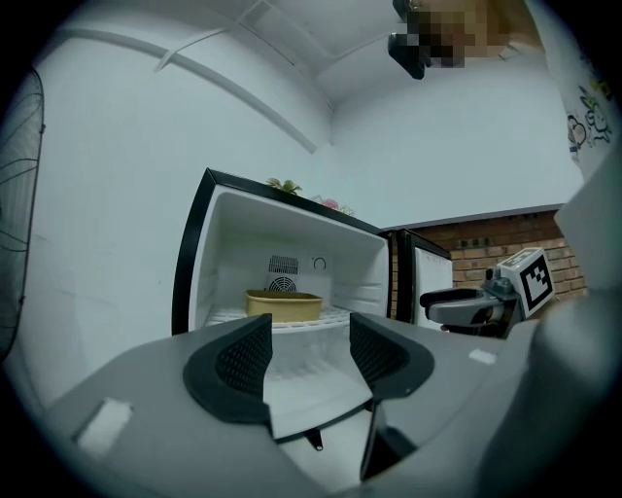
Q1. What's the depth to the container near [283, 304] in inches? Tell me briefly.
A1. The depth is 10.3 inches.

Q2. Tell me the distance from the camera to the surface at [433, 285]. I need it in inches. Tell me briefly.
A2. 14.1 inches or so.

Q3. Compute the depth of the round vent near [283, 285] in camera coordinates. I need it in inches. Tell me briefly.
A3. Maybe 15.5 inches.

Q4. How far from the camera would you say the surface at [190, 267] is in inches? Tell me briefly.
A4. I'd estimate 5.6 inches.

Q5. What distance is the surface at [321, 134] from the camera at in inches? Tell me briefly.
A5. I'd say 44.7 inches.

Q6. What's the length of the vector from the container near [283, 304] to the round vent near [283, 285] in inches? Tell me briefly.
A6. Close to 5.3 inches.

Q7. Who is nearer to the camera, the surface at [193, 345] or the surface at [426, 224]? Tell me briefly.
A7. Pretty sure it's the surface at [193, 345].

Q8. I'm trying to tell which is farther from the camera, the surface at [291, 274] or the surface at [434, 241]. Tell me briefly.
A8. Probably the surface at [434, 241].

